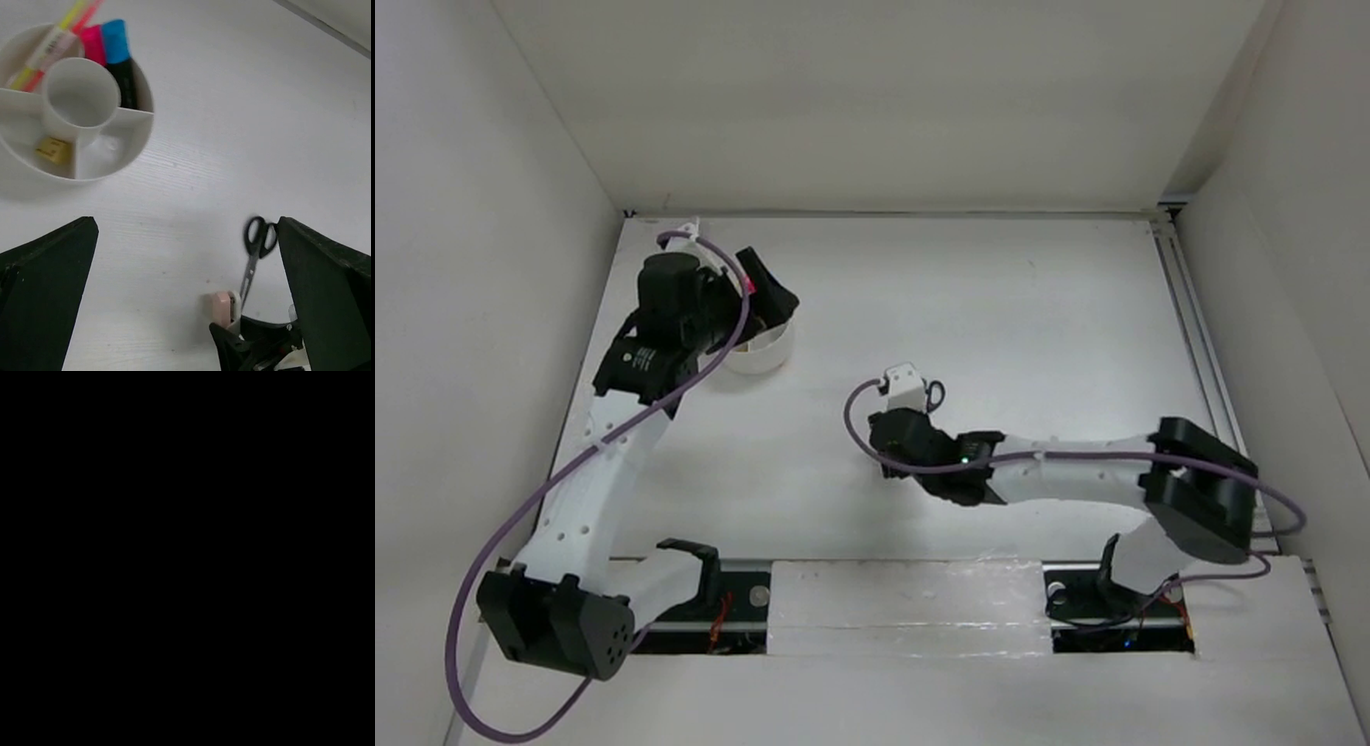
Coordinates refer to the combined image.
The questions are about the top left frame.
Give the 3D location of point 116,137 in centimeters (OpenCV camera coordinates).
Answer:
(-8.3, -5.8, 36.9)

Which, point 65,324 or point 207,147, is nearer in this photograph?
point 65,324

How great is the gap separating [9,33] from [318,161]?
50.7 centimetres

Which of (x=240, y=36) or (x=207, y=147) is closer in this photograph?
(x=207, y=147)

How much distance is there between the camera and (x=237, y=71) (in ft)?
1.596

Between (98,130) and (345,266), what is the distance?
242mm

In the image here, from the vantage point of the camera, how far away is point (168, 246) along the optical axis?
0.414 metres

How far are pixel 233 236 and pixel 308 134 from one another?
24.8cm

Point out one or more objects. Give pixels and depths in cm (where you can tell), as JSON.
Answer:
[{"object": "tan eraser", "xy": [52, 149], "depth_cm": 30.4}, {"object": "pink pen", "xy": [39, 74]}, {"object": "pink cap", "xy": [92, 42], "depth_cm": 28.3}, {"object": "blue cap", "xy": [115, 42], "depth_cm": 28.3}, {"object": "thin yellow stick", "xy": [77, 14], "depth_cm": 27.7}, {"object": "central cup", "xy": [82, 94], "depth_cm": 28.8}]

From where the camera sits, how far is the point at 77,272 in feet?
0.421

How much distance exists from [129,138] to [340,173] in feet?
1.432

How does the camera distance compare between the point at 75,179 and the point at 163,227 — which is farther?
the point at 163,227

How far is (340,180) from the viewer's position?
0.578 metres

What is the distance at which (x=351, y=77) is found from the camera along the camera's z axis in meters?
0.616

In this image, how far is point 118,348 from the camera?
1.231ft

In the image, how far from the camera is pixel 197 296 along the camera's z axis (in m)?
0.426

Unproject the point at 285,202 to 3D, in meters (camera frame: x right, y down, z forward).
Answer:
(0.170, 0.030, 0.511)

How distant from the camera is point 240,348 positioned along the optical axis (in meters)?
0.342
